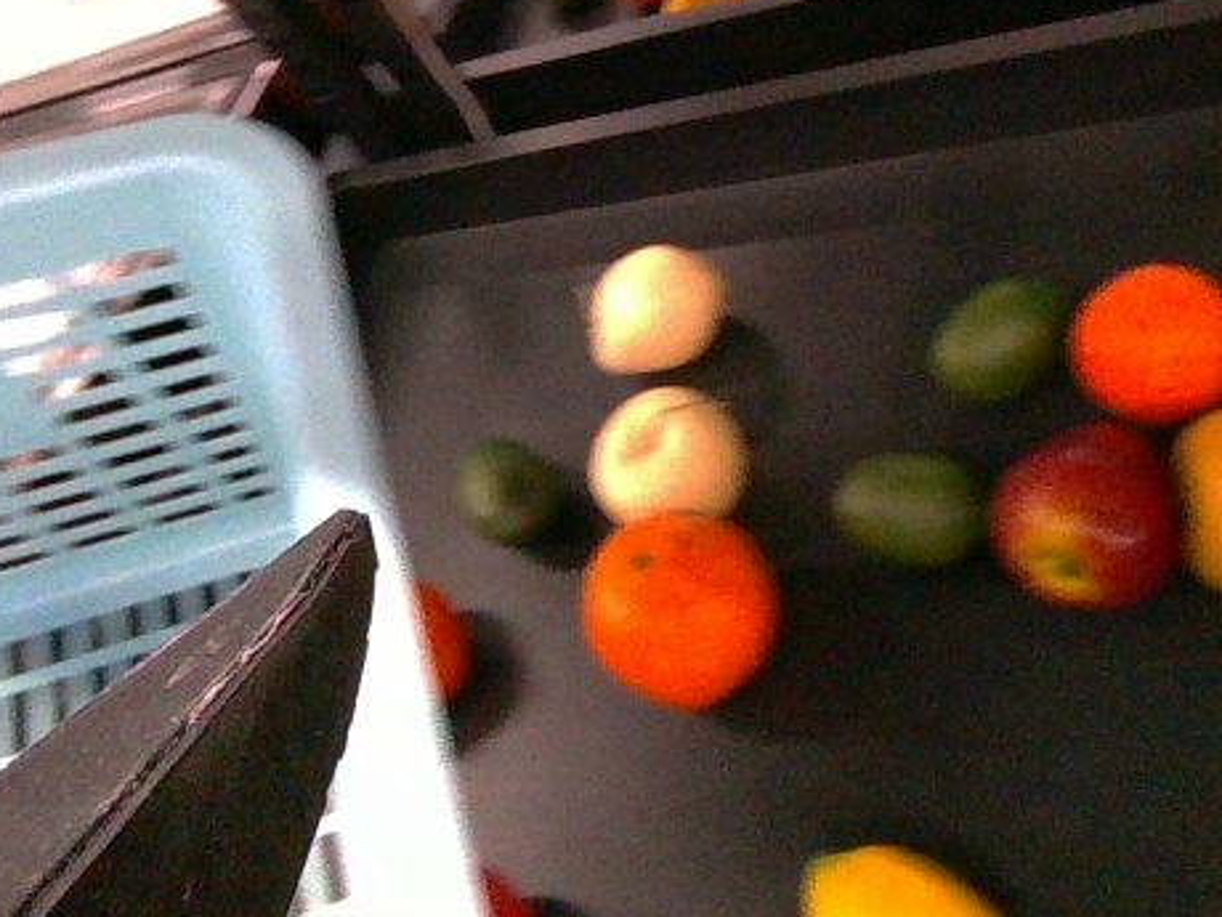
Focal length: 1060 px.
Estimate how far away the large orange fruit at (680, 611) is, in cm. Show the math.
Real span ≈ 9.7 cm
Edge pixels: (583, 611), (779, 611)
Apparent span = 779 - 583 = 196 px
Depth = focal length × real span / apparent span = 1060 × 9.7 / 196 = 52.5 cm
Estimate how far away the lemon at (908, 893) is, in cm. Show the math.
Real span ≈ 7.0 cm
Edge pixels: (803, 893), (976, 893)
Apparent span = 976 - 803 = 173 px
Depth = focal length × real span / apparent span = 1060 × 7.0 / 173 = 42.9 cm
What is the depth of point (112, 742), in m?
0.07
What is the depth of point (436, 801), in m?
0.20
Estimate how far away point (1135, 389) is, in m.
0.51
